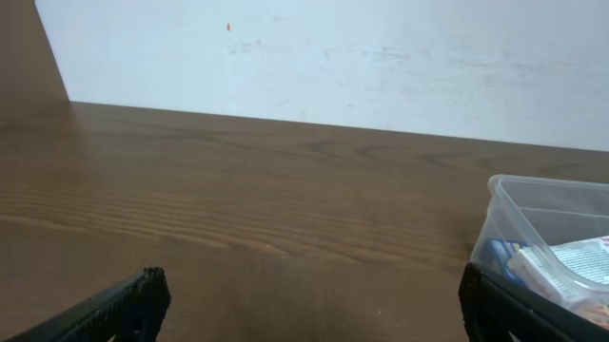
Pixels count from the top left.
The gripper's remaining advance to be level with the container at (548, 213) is 19.6 cm.
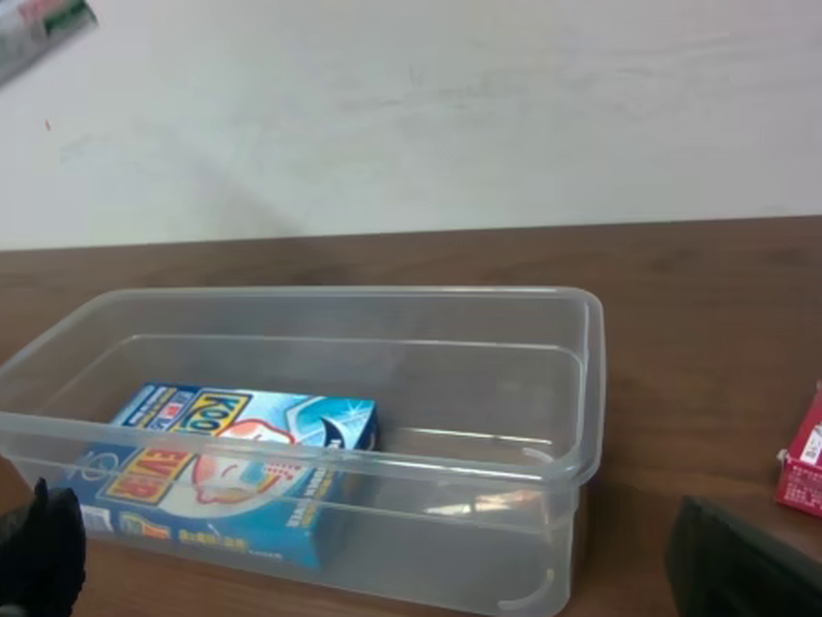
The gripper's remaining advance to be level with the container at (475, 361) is 22.3 cm.
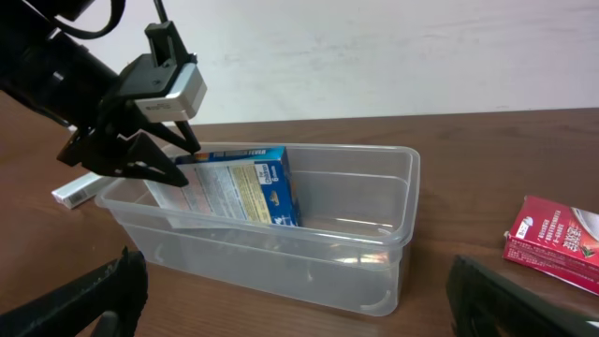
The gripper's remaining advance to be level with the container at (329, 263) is 10.8 cm.
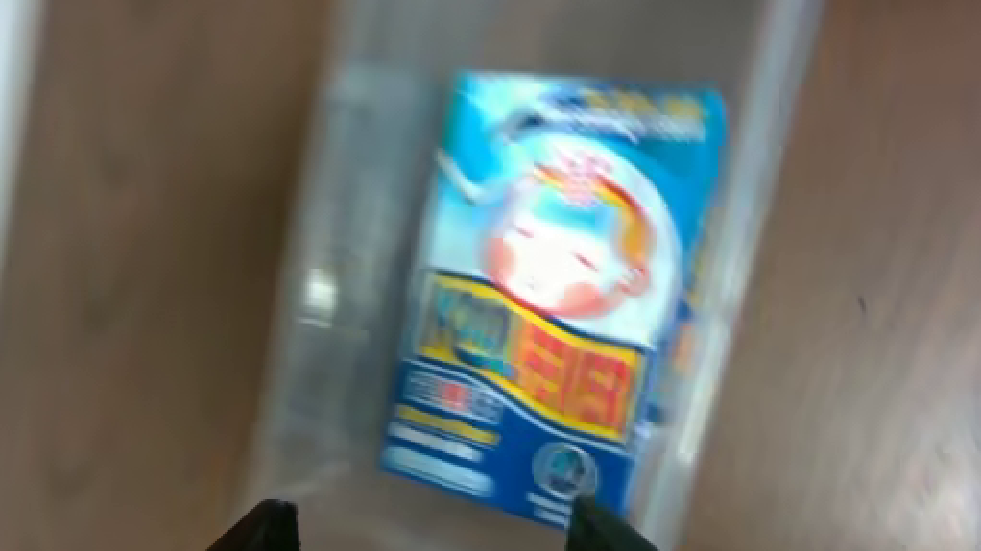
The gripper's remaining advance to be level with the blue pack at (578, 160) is 16.9 cm.
